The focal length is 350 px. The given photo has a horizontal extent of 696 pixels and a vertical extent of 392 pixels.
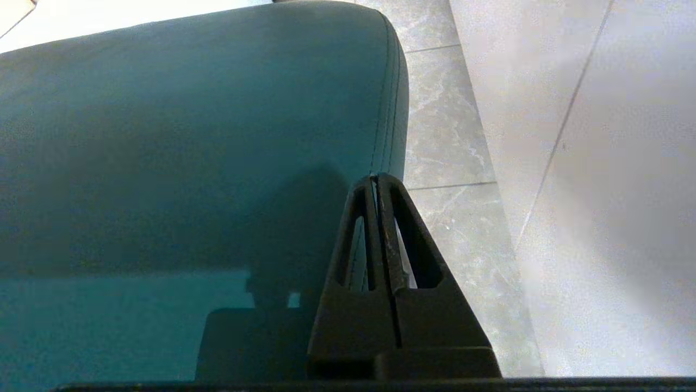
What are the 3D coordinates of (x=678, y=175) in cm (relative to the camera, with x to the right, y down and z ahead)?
(24.2, -1.6, 25.6)

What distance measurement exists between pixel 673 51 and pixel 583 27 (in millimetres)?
161

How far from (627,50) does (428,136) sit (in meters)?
0.598

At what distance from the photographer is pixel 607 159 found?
1.162ft

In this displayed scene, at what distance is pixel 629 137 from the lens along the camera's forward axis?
1.037 ft

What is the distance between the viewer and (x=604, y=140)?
360mm

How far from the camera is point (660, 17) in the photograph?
0.266m

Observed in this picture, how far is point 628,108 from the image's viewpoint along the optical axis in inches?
12.35

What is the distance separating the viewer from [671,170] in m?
0.264

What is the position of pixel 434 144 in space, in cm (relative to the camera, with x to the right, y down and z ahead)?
(21.7, -13.4, 89.0)

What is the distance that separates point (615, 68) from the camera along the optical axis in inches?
13.09

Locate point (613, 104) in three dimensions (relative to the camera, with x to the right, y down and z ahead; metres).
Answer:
(0.257, -0.089, 0.338)

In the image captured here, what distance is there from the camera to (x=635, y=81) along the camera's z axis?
0.300 metres

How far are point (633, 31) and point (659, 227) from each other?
0.168m

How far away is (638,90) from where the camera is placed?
0.299 metres
